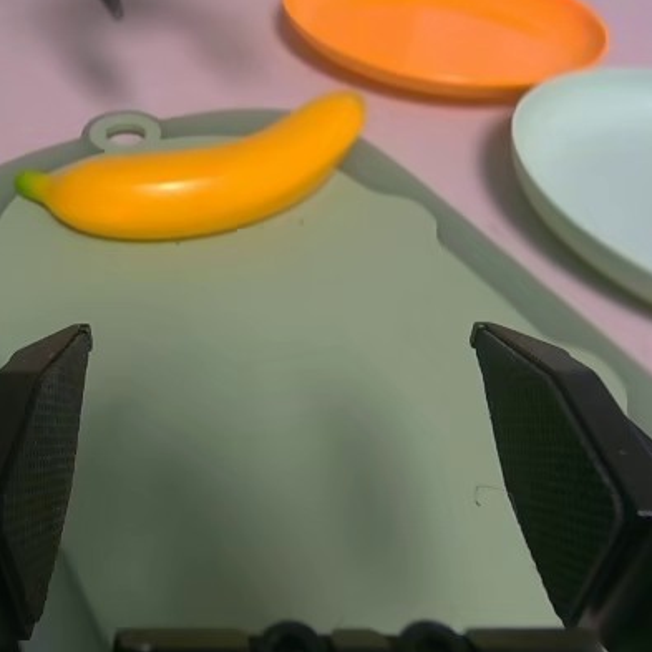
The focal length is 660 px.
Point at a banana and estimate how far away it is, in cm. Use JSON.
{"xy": [228, 184], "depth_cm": 26.0}
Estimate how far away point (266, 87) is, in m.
0.361
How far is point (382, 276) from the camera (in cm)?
25.9
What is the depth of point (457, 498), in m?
0.192
